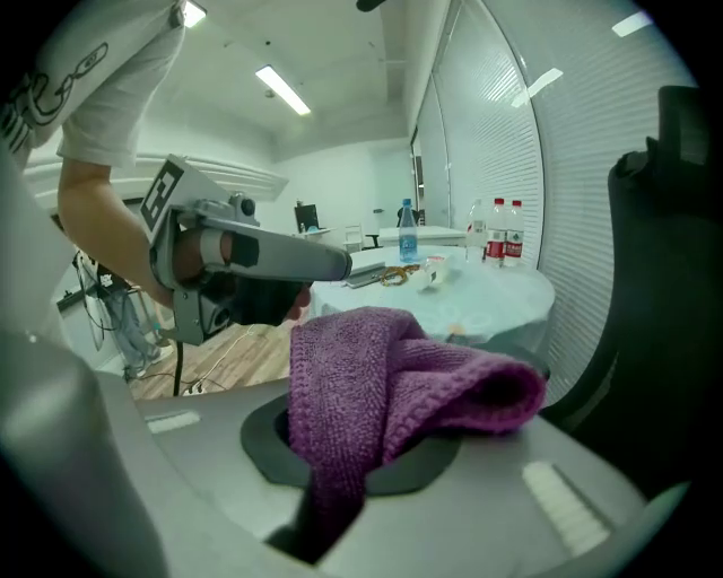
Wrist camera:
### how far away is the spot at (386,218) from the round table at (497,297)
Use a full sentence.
As the crow flies, the round table at (497,297) to the spot at (386,218) is 3.42 metres.

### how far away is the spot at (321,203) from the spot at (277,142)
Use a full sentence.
As the crow flies, the spot at (277,142) to the spot at (321,203) is 1.92 metres.

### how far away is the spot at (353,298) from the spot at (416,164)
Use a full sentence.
As the crow flies, the spot at (416,164) to the spot at (353,298) is 3.61 metres.

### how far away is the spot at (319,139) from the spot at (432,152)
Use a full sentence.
As the crow flies, the spot at (432,152) to the spot at (319,139) is 2.64 metres.

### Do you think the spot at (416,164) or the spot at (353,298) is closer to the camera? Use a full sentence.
When the spot at (416,164) and the spot at (353,298) are compared by distance to the camera, the closer is the spot at (353,298).

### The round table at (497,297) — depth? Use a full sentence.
Relative to the camera, the round table at (497,297) sits at a depth of 0.31 metres.

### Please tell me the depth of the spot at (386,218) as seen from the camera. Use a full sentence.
The distance from the camera to the spot at (386,218) is 3.42 metres.

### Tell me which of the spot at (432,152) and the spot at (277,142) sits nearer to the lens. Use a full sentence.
Measured from the camera, the closer of the spot at (432,152) and the spot at (277,142) is the spot at (432,152).

